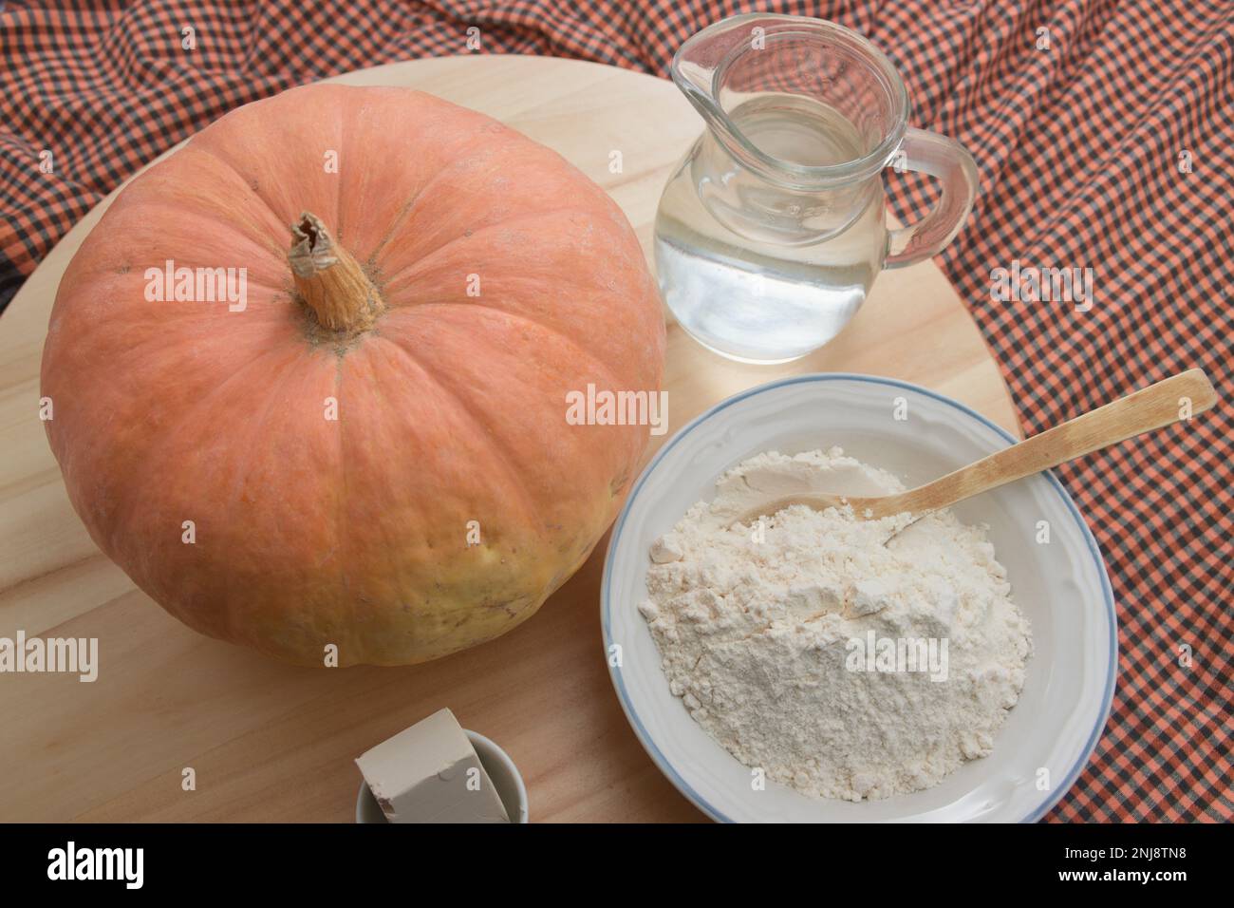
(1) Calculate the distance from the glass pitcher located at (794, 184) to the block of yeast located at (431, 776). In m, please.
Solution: ~0.270 metres
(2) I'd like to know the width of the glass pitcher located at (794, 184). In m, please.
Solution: Somewhere near 0.148 metres.
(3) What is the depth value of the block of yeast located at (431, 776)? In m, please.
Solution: Somewhere near 0.565 metres.
